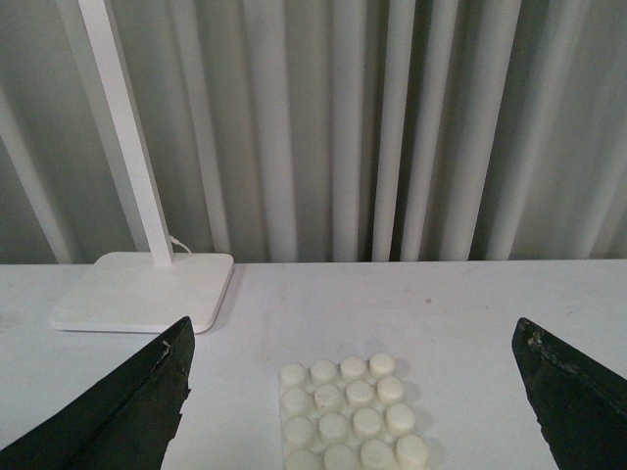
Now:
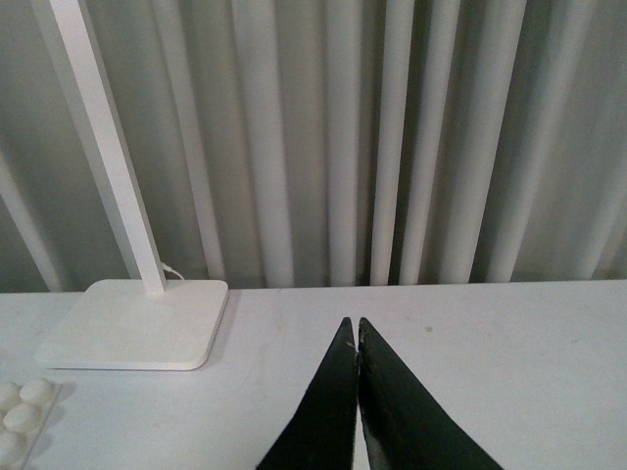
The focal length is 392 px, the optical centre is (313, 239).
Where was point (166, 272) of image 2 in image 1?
[173, 245]
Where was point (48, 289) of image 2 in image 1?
[58, 261]
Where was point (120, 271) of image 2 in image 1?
[127, 246]
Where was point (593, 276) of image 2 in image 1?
[590, 255]
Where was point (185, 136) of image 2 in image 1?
[195, 112]
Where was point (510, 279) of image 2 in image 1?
[509, 257]
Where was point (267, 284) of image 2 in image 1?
[271, 261]
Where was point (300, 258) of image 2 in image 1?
[303, 235]
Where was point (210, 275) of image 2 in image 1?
[216, 250]
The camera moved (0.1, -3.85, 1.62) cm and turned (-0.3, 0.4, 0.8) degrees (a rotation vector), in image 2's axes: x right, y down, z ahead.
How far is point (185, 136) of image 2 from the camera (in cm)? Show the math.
Same point in image 1: (195, 112)
Lens distortion: small
Without the rotation = (195, 112) rotated by (0.3, -0.4, -0.8) degrees = (190, 111)
Parallax in y = 111 - 136 = -25 px
Pixels from centre = 111 - 239 = -128 px
Depth = (focal length * move down - pixels from centre * move ahead) / parallax = (392 * (-3.85) - (-128) * 1.62) / (-25) = (-1509.2 - (-207.36)) / (-25) = -1301.84 / (-25) = 52.1 cm
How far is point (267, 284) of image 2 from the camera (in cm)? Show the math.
Same point in image 1: (271, 261)
Lens distortion: small
Without the rotation = (271, 261) rotated by (0.3, -0.4, -0.8) degrees = (269, 260)
Parallax in y = 260 - 284 = -24 px
Pixels from centre = 260 - 239 = 21 px
Depth = (focal length * move down - pixels from centre * move ahead) / parallax = (392 * (-3.85) - 21 * 1.62) / (-24) = (-1509.2 - 34.02) / (-24) = -1543.22 / (-24) = 64.3 cm
